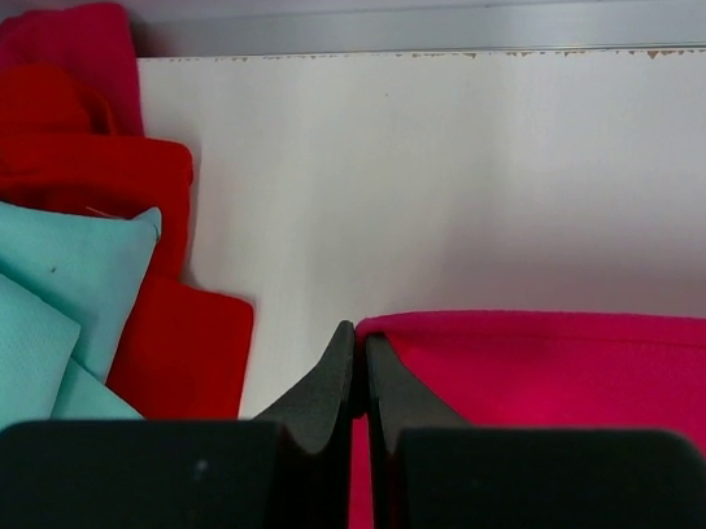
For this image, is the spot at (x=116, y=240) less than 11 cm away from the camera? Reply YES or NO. NO
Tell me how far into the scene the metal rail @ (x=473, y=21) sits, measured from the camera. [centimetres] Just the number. 23.2
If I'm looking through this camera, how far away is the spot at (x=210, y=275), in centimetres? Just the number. 24.8
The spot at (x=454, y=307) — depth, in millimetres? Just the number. 218
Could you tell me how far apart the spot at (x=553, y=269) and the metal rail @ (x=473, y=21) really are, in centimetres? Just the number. 11.9
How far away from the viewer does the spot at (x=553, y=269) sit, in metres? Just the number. 0.209
